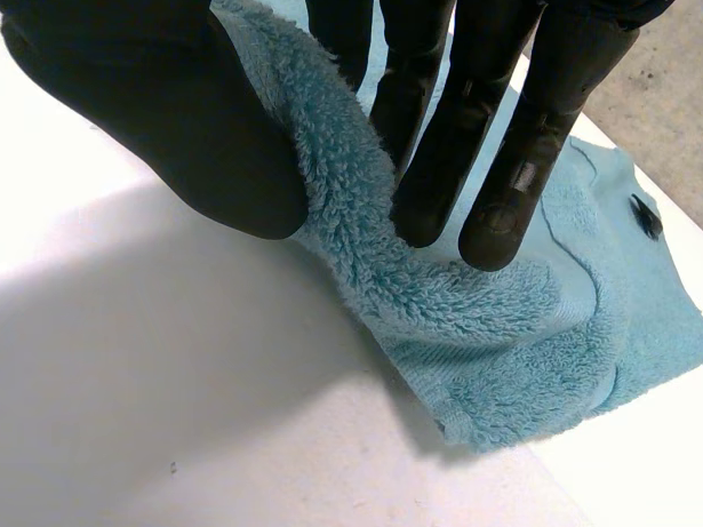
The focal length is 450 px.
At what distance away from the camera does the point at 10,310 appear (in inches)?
6.44

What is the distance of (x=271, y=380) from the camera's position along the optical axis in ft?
0.623

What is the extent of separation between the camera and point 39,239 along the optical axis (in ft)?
0.585

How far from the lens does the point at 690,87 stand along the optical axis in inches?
20.34

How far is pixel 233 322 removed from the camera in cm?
19.4

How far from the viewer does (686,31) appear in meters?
0.503

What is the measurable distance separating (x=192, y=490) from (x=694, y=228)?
0.624 meters

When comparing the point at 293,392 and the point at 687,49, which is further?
the point at 687,49

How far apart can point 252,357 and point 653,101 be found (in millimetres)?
589

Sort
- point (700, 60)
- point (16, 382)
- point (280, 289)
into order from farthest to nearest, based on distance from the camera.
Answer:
point (700, 60) > point (280, 289) > point (16, 382)

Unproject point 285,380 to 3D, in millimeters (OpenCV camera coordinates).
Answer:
(-28, 50, 192)

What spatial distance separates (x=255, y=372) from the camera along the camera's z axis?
0.189 metres

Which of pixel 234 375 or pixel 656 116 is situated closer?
pixel 234 375

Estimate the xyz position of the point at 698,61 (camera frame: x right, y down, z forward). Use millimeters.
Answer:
(395, -230, 506)

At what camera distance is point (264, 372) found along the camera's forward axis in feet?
0.624

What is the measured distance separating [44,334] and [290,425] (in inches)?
3.91

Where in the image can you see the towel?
[468, 308]

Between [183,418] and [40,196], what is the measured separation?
0.111m
